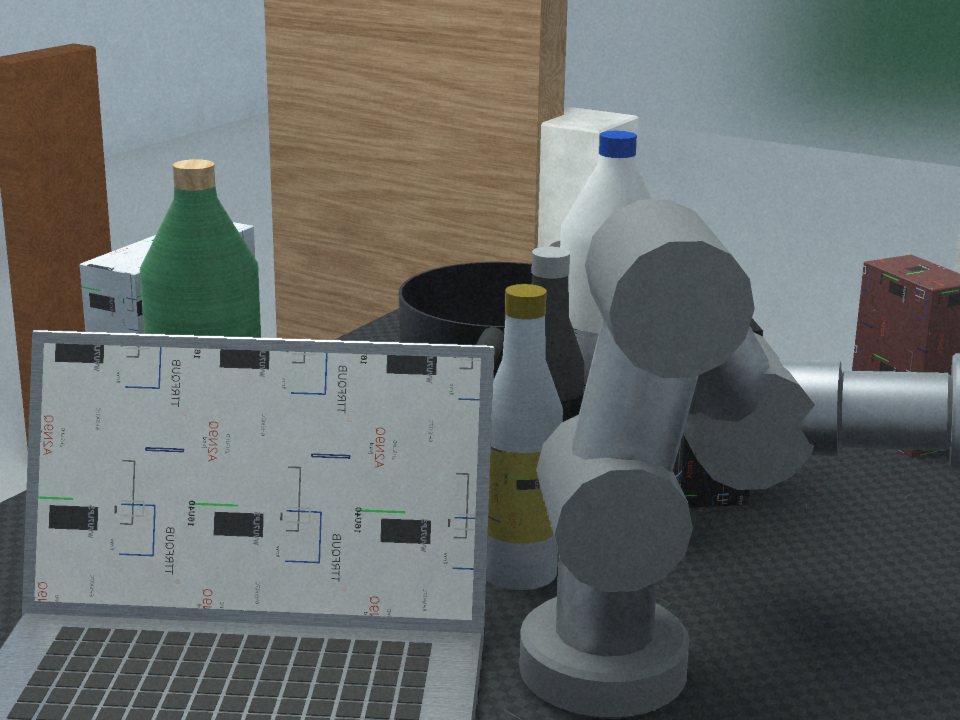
How much farther from the camera is the spot at pixel (347, 75) than the laptop near (252, 530)? Answer in a sentence.
Answer:
From the camera, the spot at pixel (347, 75) is more distant than the laptop near (252, 530) by 1607 mm.
How much farther from the camera is the spot at pixel (920, 267) than the spot at pixel (296, 441)? Answer in a sentence.
Answer:
From the camera, the spot at pixel (920, 267) is more distant than the spot at pixel (296, 441) by 313 mm.
How much farther from the camera is the spot at pixel (948, 199) than the bottle near (519, 448)? Answer in a sentence.
Answer:
From the camera, the spot at pixel (948, 199) is more distant than the bottle near (519, 448) by 3972 mm.
Tell me how far into the scene the spot at pixel (548, 509) sits, measured from the camera. Answer in a sentence.
Answer:
The scene depth at the spot at pixel (548, 509) is 969 mm.
